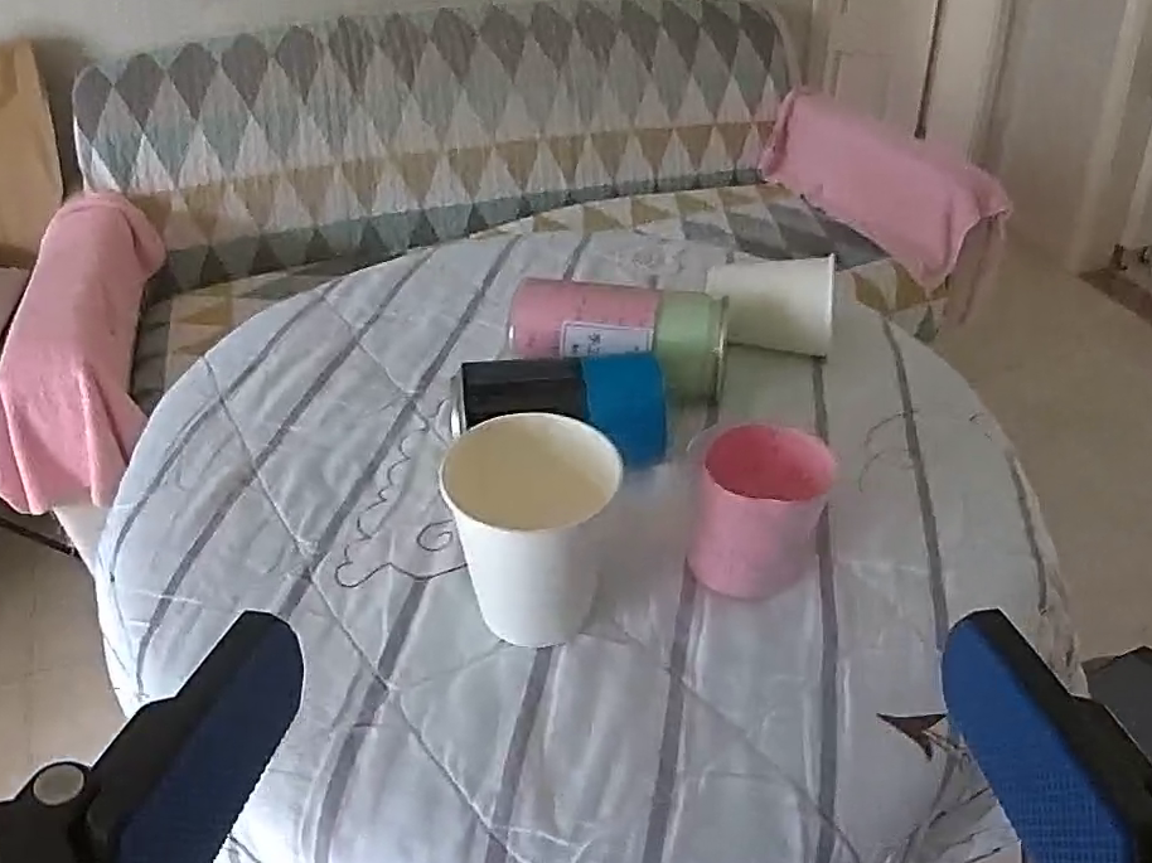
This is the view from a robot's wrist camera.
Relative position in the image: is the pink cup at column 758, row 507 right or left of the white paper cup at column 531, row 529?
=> right
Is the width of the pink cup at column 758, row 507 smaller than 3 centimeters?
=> no
